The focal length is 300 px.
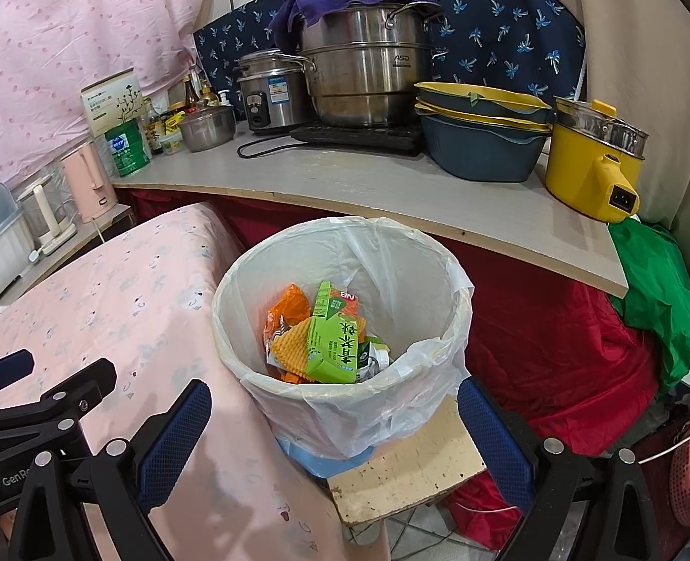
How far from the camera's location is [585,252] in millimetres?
280

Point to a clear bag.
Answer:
(348,410)

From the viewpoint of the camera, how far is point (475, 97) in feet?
1.042

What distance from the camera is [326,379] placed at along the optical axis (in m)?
0.276

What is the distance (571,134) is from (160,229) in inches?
26.71

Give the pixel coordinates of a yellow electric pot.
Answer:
(594,164)

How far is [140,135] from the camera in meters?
0.790

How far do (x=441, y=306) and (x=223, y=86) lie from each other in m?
1.337

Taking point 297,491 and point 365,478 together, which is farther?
point 365,478

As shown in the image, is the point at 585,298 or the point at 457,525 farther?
the point at 457,525

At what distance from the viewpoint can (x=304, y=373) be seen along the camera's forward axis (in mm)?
297

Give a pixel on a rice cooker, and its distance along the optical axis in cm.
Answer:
[269, 95], 68.8 cm

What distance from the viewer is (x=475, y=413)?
3.49 inches

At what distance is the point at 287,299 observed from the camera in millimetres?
384

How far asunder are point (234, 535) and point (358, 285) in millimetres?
344

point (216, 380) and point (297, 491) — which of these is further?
point (216, 380)

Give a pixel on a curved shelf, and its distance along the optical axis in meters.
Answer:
(382,183), 0.432 meters

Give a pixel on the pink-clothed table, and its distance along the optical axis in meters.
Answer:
[111, 312], 0.312 meters

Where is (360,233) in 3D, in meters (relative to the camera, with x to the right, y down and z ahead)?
(0.019, -0.060, 0.383)

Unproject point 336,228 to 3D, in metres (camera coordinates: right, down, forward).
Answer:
(-0.010, -0.065, 0.383)

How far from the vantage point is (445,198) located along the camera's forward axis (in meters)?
0.384

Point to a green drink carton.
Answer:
(335, 346)

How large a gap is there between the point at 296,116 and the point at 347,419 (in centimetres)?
78.2
